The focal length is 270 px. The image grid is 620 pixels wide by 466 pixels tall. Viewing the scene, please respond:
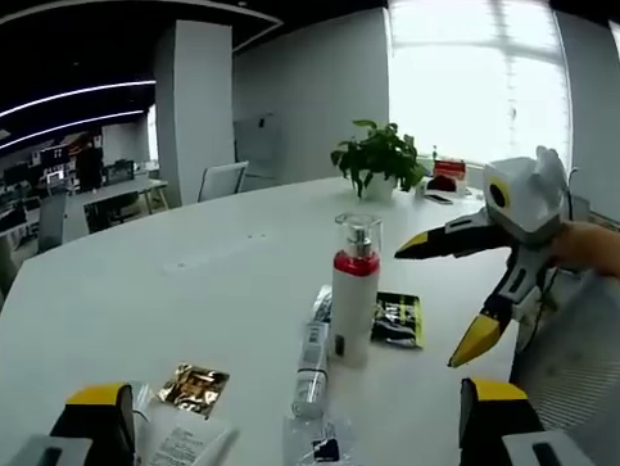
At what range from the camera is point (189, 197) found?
8.694ft

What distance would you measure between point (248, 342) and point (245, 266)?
222 millimetres

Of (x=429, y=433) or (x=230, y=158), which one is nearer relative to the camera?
(x=429, y=433)

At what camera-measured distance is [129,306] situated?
37.3cm

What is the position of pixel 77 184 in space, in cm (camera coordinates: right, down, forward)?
(-319.9, -78.5, 269.4)

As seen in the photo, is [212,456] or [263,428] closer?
[212,456]

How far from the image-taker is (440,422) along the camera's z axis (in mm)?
190

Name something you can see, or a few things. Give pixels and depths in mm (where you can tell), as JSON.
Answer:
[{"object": "white round table", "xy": [202, 274], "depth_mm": 487}, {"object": "white pump bottle", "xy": [353, 292], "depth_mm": 245}, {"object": "small clear bottle", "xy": [311, 370]}, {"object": "potted plant", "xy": [379, 155], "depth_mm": 971}, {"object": "white tube", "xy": [182, 460], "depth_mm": 138}]

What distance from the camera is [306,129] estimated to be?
2.986 meters

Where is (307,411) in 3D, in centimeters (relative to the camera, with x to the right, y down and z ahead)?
(-0.1, 16.2, 20.9)

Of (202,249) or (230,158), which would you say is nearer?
(202,249)

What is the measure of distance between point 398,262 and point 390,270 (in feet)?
0.129

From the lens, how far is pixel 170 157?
8.332 ft

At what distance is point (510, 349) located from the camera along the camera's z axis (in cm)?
26.8

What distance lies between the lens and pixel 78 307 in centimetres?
34.9

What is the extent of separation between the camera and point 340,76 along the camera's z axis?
2.543 metres

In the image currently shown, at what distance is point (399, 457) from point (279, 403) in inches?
5.08

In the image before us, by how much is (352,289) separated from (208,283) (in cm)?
30.7
